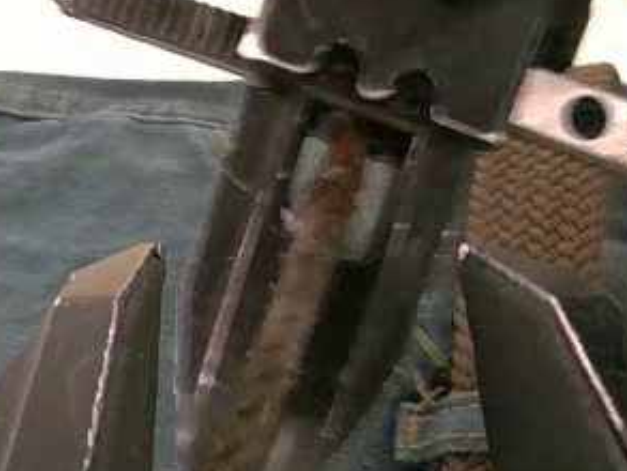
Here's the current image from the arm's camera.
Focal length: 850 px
- What depth would a depth sensor at the camera report for the point at 561,108? Round it. Write numbers in words.
- Four inches
- How much distance separates the camera from the point at 114,339? Round it. Write numbers in words.
- Three inches
- Check if the point at 105,392 is closer to camera than the point at 411,110. (yes/no)
- Yes
- I'm wondering how far the point at 561,108 is from the point at 617,450. Round it. Write numbers in words.
- Two inches
